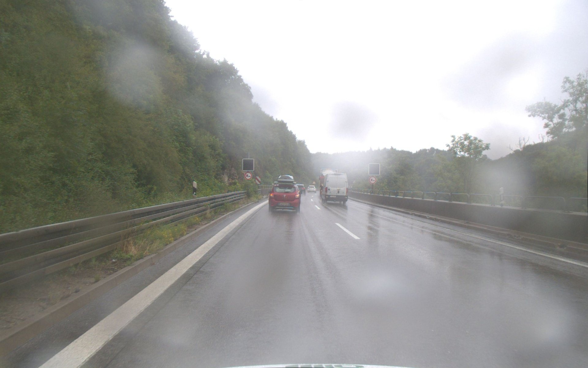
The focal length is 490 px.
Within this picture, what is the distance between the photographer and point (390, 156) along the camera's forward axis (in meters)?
47.9

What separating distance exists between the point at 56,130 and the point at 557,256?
11.5 metres

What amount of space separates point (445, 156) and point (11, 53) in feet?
123

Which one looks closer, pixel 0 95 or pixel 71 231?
pixel 71 231

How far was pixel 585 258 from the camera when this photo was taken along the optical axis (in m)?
11.3

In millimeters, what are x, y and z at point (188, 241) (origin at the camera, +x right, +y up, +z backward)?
(-2780, -1454, -12497)

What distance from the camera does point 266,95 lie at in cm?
4626

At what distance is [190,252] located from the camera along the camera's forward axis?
10.8m

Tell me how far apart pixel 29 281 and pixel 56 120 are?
5918 mm

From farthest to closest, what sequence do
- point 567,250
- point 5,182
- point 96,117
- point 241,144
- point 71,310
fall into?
point 241,144, point 96,117, point 567,250, point 5,182, point 71,310

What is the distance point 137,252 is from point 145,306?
336cm

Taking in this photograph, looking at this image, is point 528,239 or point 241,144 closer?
point 528,239

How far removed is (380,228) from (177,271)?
1600 inches

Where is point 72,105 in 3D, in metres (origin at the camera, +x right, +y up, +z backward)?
(-6.18, 1.96, -13.49)

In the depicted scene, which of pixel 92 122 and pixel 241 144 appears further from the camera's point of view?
pixel 241 144

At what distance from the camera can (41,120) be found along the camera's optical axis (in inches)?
397

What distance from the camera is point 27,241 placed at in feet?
20.1

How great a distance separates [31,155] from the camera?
10.1 metres

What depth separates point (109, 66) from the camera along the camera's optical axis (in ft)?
63.4

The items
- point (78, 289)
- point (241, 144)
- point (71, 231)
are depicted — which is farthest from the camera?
point (241, 144)

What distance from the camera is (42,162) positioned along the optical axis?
32.0ft

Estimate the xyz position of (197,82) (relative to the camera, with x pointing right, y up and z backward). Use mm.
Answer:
(-15349, 14290, -75310)

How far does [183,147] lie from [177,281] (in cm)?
2478
